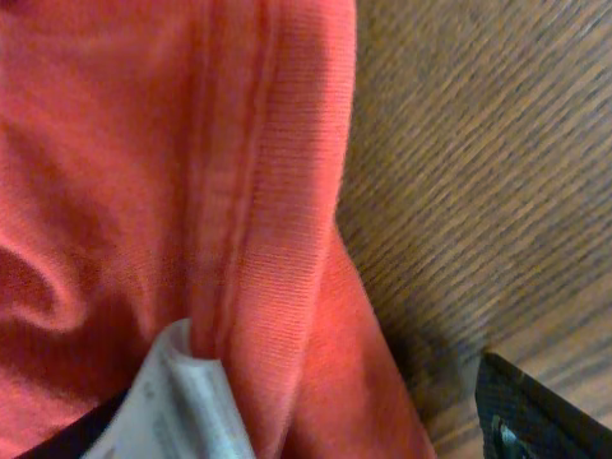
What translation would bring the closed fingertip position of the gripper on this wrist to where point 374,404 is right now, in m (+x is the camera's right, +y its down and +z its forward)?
(0.010, 0.008, 0.003)

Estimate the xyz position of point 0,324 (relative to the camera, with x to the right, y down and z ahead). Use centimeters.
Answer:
(-6.9, 2.2, 9.9)

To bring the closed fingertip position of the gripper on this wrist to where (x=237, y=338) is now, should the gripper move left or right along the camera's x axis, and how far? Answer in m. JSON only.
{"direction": "left", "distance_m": 0.020}

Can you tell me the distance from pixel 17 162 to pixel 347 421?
0.297 feet

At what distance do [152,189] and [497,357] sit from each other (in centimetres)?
8.2

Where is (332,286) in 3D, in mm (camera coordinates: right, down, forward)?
(6, 13, 92)

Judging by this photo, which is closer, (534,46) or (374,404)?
(534,46)

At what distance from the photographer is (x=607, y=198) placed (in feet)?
0.25

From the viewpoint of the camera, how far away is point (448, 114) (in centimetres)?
8.1

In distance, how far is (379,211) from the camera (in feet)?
0.30

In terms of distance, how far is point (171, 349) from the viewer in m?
0.09

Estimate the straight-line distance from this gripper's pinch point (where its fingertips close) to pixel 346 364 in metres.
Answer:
0.004

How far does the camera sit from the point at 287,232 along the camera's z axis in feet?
0.26

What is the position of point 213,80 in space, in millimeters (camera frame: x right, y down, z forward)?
(-17, -27, 77)

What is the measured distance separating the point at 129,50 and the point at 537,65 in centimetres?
7.7

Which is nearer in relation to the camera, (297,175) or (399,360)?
(297,175)

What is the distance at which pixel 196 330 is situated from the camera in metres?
0.09

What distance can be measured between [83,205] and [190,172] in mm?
26

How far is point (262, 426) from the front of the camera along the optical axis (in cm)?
9.1

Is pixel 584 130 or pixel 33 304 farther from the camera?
pixel 33 304

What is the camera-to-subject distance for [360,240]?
97 mm

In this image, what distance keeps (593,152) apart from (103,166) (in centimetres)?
9.7

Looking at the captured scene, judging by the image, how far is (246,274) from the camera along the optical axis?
0.08m

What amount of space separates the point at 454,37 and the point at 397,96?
1.5 cm
